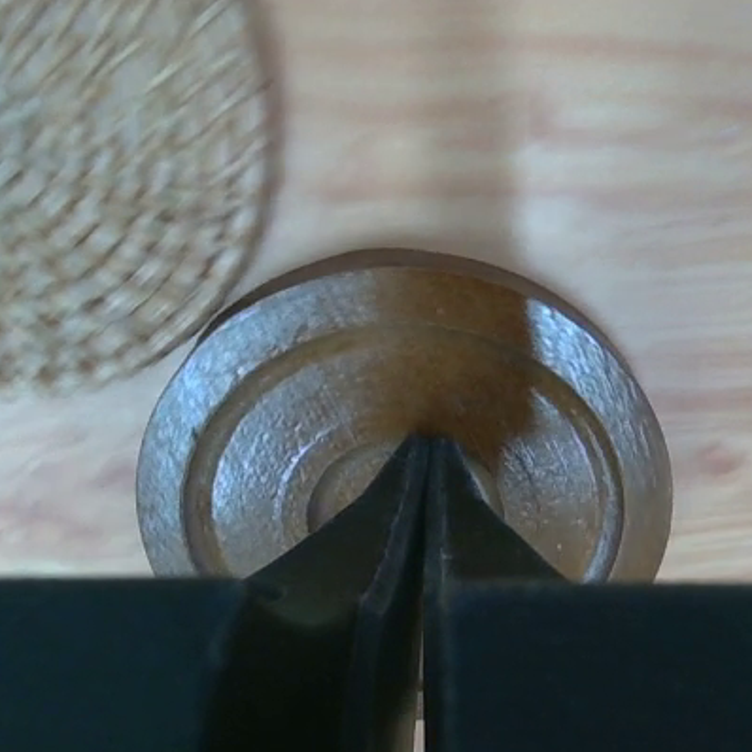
Q1. Which half of the photo, right or left, would you crop off to keep the part of the dark brown coaster seen at <495, 358>?
A1. left

Q2. If the robot was trying to centre the tan coaster seen at <33, 140>, did its aim overshoot to the right?
A2. yes

